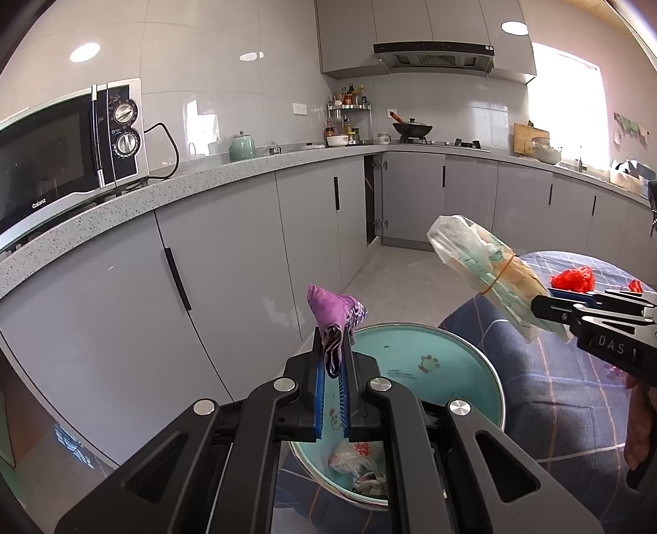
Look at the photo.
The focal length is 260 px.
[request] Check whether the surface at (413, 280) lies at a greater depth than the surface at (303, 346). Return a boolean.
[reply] true
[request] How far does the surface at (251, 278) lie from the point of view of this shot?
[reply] 70.5 cm
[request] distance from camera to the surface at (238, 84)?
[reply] 112.6 cm
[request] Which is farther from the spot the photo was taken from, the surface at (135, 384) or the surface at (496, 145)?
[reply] the surface at (496, 145)
